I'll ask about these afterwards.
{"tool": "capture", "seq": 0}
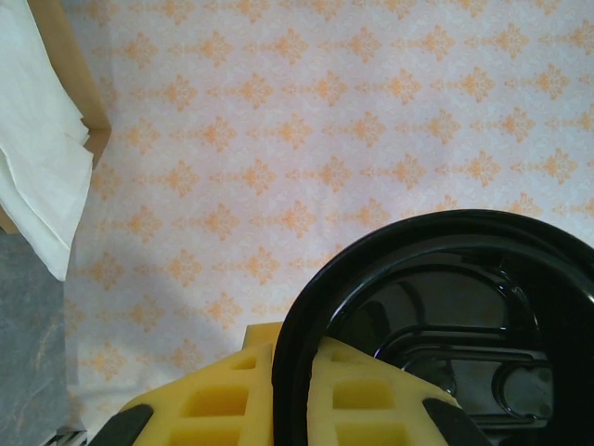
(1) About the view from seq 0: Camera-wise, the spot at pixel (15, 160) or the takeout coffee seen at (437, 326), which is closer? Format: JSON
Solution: {"answer": "takeout coffee seen at (437, 326)"}
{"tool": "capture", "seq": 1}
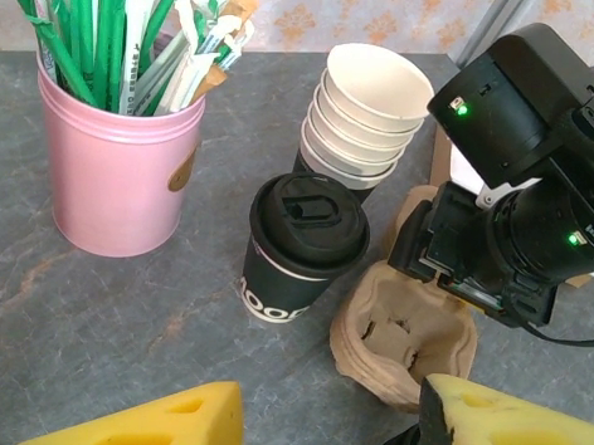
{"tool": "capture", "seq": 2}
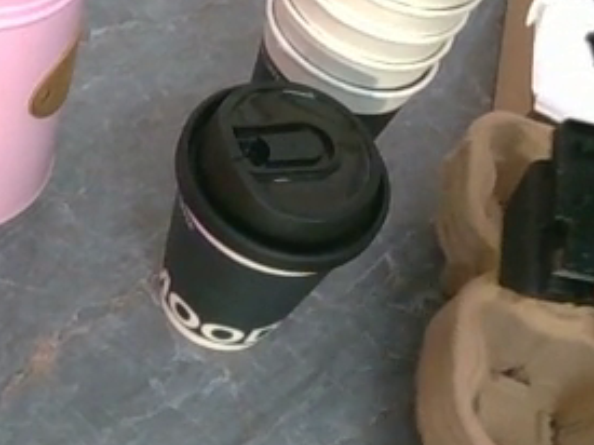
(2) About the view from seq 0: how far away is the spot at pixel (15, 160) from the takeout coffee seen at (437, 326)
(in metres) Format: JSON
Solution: {"answer_m": 0.433}
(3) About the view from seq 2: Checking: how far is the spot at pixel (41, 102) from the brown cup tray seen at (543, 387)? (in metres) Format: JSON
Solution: {"answer_m": 0.274}
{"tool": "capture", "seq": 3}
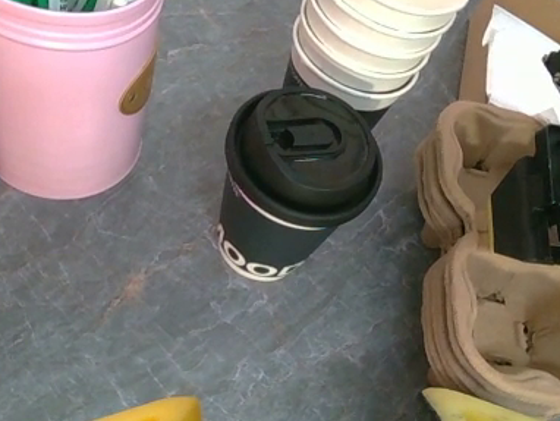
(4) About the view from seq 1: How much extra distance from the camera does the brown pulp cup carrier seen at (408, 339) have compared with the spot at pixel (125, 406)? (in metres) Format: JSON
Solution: {"answer_m": 0.063}
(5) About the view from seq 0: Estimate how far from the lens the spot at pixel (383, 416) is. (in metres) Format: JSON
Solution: {"answer_m": 0.061}
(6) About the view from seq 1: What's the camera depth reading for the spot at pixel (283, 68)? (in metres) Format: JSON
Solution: {"answer_m": 0.649}
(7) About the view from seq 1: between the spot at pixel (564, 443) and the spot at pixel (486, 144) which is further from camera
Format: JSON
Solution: {"answer": "spot at pixel (486, 144)"}
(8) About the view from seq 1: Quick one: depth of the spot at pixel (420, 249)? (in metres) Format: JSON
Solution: {"answer_m": 0.345}
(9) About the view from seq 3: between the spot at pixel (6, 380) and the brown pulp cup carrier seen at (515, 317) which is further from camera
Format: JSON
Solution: {"answer": "brown pulp cup carrier seen at (515, 317)"}
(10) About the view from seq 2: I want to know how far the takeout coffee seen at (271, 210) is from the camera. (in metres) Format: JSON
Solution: {"answer_m": 0.315}
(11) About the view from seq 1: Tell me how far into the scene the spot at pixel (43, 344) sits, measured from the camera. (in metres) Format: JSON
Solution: {"answer_m": 0.361}
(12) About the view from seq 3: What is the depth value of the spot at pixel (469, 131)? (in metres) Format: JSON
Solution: {"answer_m": 0.421}
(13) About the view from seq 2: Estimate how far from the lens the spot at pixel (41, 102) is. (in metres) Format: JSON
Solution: {"answer_m": 0.355}
